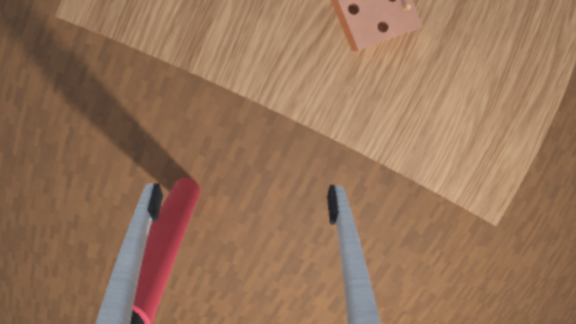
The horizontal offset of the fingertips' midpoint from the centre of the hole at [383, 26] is 19.0 cm.
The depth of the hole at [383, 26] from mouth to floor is 2.1 cm.
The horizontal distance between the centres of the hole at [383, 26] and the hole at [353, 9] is 4.3 cm.
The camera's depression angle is 73 degrees.
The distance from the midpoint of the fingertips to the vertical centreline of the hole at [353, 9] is 17.2 cm.
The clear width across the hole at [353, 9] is 1.5 cm.
